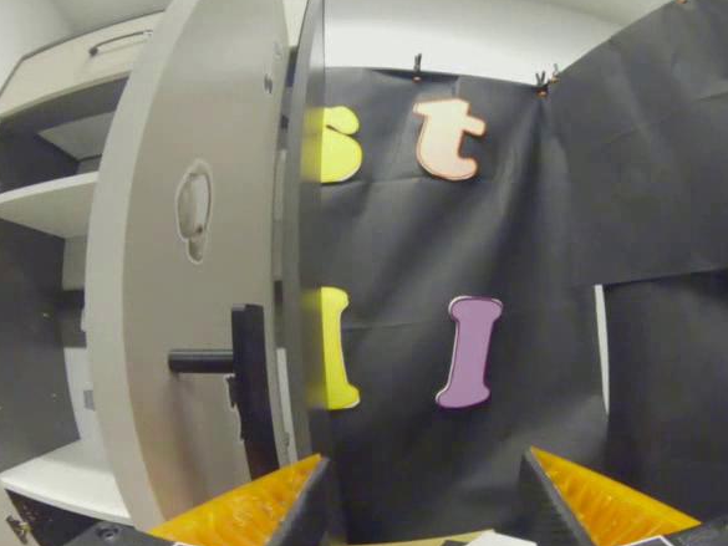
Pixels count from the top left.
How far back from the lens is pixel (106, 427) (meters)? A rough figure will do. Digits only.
0.09
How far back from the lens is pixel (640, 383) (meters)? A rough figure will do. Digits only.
0.61
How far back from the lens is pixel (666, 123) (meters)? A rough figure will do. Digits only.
0.53
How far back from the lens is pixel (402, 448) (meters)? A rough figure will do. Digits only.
0.83
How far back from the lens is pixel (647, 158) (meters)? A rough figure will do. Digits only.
0.60
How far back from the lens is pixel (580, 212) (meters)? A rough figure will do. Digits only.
0.82
